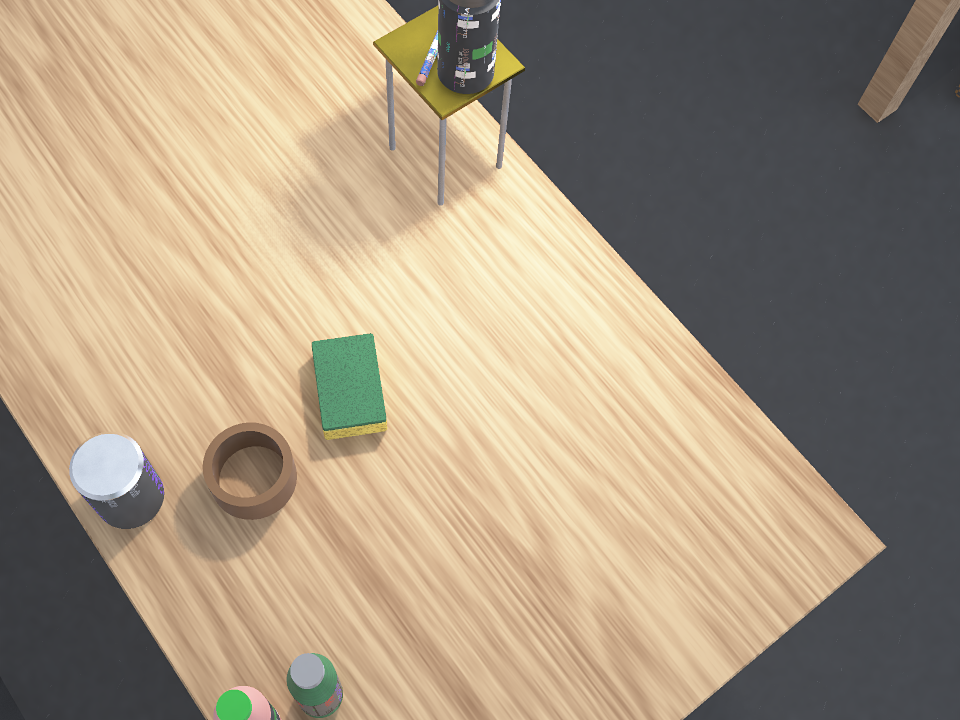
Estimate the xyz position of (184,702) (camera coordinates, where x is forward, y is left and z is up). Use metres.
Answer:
(1.934, 0.511, -0.592)

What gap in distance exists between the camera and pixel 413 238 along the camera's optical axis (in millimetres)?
1390

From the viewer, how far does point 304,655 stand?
3.361 ft

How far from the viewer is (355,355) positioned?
1281 millimetres

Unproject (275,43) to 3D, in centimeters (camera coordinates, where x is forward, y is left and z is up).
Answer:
(150.8, 27.6, 42.7)

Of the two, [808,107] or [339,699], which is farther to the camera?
[808,107]

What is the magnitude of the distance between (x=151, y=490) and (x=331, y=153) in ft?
1.651

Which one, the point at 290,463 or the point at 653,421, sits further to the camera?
the point at 653,421

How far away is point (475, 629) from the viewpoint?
1.191 m

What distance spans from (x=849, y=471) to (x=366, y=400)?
125.6 centimetres

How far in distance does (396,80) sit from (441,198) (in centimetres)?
20.5

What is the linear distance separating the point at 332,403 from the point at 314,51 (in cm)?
53.0

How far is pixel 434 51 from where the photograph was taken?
1.252 metres

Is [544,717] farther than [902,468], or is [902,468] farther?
[902,468]

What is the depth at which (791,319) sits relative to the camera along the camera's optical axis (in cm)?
230.7

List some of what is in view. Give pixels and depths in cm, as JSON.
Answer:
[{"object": "bottle", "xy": [315, 685], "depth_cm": 102.0}, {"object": "pencil", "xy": [428, 62], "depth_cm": 124.5}]

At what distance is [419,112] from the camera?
147.1cm

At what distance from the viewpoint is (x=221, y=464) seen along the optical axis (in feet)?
4.088
